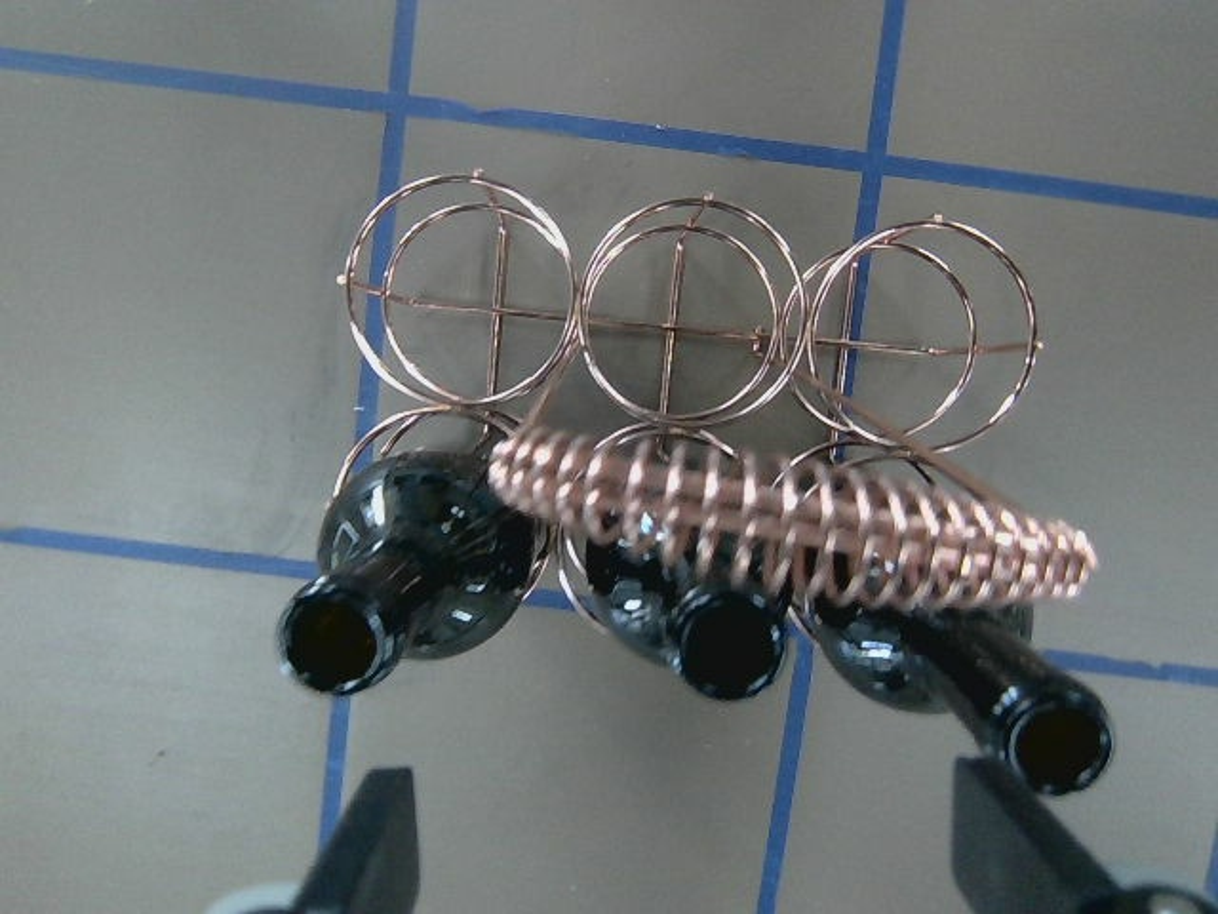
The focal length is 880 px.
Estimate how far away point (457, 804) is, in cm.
47.0
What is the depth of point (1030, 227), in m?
0.438
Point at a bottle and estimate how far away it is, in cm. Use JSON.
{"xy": [425, 560], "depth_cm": 24.6}
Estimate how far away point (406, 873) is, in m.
0.138
